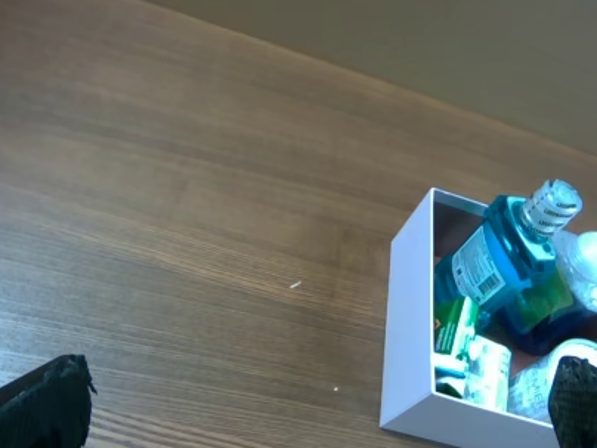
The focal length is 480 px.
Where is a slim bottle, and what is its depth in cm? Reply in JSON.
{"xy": [504, 259], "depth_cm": 38.3}
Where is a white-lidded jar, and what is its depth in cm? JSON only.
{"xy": [531, 385], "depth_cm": 38.2}
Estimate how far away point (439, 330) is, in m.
0.397
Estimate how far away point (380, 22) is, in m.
0.618
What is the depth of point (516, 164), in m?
0.656
